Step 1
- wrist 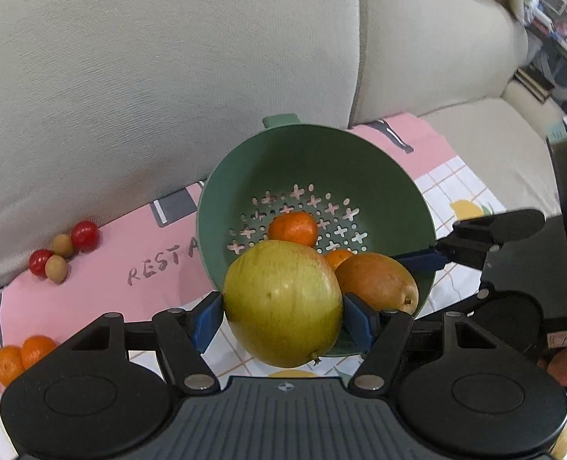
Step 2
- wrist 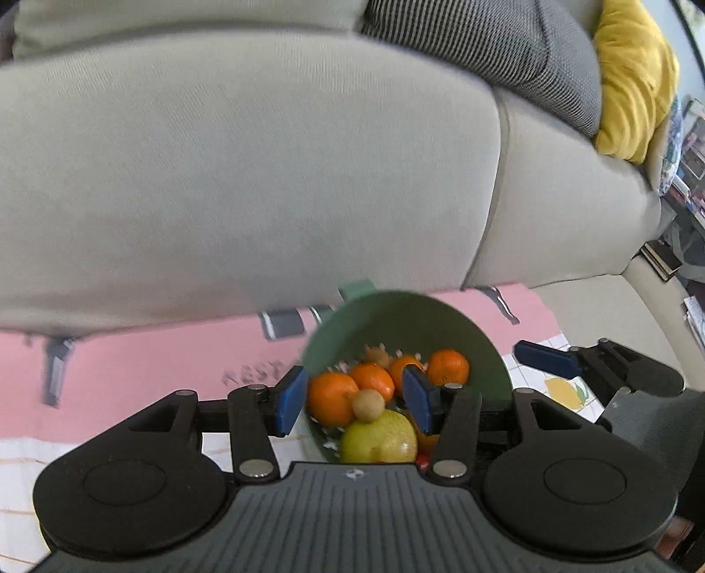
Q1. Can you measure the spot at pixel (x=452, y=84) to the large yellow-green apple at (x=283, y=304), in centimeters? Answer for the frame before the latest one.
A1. 55.4 centimetres

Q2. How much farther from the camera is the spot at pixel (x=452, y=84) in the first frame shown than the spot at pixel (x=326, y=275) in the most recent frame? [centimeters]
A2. 9.3 centimetres

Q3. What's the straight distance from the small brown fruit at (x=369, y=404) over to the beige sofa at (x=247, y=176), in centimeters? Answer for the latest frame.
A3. 21.3 centimetres

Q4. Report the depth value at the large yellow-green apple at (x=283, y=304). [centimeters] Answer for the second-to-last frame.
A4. 11.4 centimetres

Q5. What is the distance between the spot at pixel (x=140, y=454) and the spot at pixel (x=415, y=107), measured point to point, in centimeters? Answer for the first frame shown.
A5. 52.0 centimetres

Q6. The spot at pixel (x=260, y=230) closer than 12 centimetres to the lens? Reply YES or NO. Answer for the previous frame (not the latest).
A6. NO

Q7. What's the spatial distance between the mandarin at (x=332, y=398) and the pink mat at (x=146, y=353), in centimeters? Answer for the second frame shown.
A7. 18.7 centimetres

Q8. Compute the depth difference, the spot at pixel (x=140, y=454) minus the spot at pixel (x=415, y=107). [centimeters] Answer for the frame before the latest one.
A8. -38.5 centimetres

